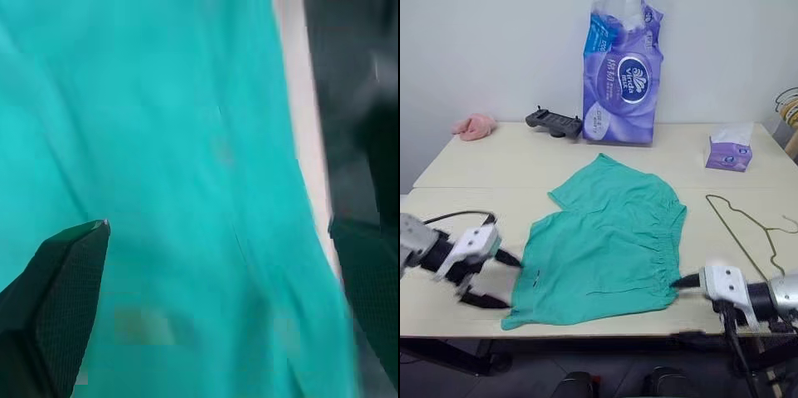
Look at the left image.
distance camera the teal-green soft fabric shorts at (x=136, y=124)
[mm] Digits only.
169
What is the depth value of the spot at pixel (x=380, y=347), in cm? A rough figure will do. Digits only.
8
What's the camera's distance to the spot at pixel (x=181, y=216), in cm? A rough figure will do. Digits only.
15
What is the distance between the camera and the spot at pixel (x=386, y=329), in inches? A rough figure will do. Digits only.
3
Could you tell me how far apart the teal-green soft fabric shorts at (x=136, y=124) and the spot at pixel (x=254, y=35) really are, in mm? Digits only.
99
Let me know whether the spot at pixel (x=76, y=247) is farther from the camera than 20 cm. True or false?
False
